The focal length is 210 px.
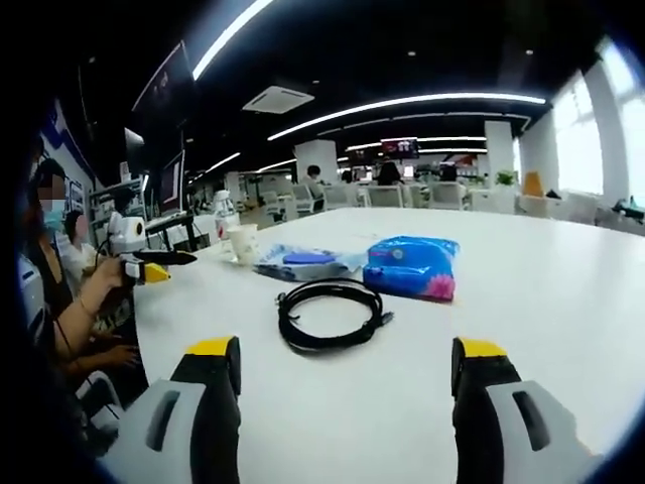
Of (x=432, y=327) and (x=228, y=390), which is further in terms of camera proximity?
(x=432, y=327)

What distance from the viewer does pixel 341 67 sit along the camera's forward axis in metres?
2.45

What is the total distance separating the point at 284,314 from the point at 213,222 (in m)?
2.07

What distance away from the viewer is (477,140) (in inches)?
160.48

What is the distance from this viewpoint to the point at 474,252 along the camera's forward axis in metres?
0.40

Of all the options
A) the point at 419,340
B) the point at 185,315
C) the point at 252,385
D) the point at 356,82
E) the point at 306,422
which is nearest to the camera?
the point at 306,422

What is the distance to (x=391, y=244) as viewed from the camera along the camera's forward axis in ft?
1.00

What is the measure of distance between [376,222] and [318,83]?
11.326 feet

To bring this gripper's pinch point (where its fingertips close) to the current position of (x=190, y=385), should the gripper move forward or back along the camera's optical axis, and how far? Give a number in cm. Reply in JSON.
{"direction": "back", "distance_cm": 7.6}

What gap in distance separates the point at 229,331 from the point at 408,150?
11.905 ft

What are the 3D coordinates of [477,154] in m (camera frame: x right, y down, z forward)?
(3.370, -2.291, 4.232)

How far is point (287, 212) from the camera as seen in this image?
4177 millimetres

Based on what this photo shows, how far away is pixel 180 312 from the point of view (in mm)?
258

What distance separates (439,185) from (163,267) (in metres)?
2.85

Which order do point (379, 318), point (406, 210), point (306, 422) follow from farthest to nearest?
point (406, 210), point (379, 318), point (306, 422)

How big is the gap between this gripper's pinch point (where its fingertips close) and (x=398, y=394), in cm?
7.0

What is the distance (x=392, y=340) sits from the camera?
0.20 m

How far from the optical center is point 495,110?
314.3 cm

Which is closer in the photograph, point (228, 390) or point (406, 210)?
point (228, 390)

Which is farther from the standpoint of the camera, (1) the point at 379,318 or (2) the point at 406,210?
(2) the point at 406,210

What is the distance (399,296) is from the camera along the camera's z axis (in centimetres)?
28.1

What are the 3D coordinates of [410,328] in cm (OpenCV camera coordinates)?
(7.4, 9.0, 21.3)

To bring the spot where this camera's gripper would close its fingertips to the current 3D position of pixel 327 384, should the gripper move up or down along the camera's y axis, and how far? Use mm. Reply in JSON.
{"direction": "down", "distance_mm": 61}

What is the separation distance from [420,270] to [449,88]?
14.097 ft

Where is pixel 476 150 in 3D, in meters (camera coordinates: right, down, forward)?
(3.332, -2.384, 4.195)

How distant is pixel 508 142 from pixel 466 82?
6.721 feet

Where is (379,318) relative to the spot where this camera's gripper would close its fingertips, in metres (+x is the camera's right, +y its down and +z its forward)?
(0.029, 0.024, 0.096)
